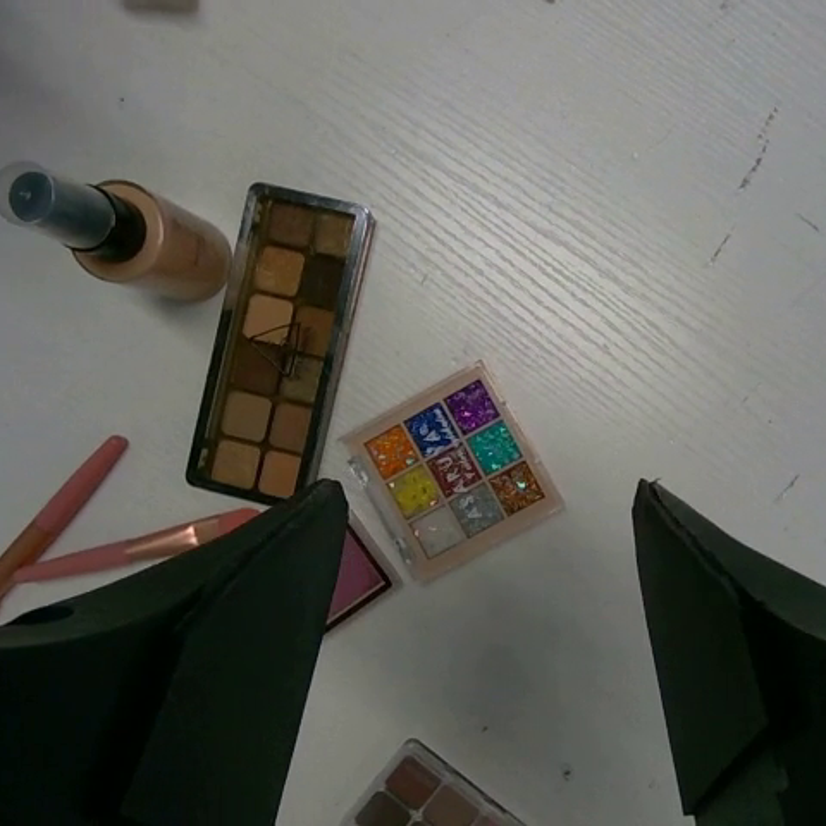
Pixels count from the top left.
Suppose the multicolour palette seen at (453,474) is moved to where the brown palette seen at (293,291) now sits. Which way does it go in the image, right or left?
left
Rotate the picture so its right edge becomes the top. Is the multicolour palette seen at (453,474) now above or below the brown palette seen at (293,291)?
above
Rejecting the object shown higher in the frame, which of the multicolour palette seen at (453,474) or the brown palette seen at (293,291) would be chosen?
the multicolour palette
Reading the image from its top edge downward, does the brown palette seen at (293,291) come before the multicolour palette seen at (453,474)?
yes
